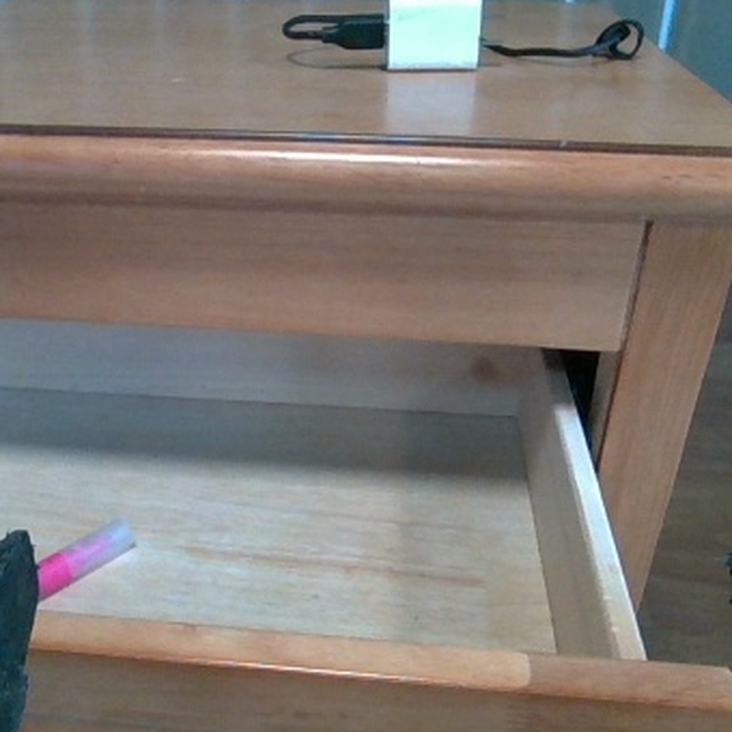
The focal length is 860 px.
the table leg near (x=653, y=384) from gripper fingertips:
322 mm.
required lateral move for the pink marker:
Left.
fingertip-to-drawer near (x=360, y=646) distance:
153 mm.
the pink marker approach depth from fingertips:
233 mm.
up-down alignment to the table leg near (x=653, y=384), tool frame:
132 mm down.
